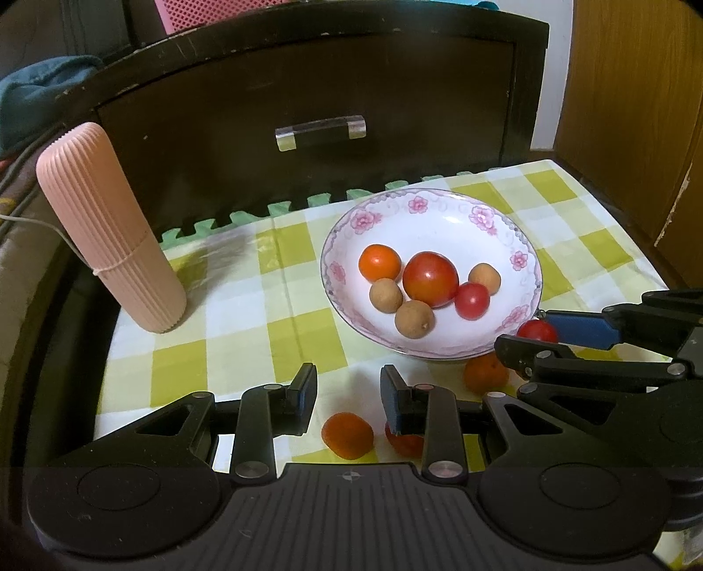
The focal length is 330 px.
Query: The small orange seen at (379, 260) width in millimetres?
Result: 34mm
Query: Camera-to-orange fruit seen at (347, 435) range?
A: 185mm
B: 124mm
Result: A
